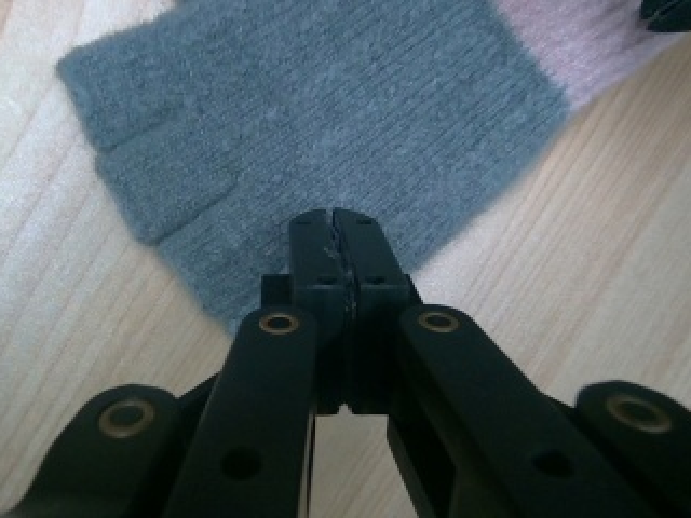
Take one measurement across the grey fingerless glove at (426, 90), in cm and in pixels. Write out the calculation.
Physical size ≈ 14.4 cm
Edge pixels: (115, 197), (632, 21)
Size in the image = √((632 - 115)² + (197 - 21)²) = 546 px
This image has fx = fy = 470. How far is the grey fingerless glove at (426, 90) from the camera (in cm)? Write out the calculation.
Depth = focal length · physical size / size in the image = 470 · 14.4 / 546 = 12.4 cm
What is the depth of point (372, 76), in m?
0.116
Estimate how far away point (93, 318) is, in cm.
11.3
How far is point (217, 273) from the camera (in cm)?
11.3
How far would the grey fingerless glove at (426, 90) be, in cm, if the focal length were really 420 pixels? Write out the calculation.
Depth = focal length · physical size / size in the image = 420 · 14.4 / 546 = 11.1 cm
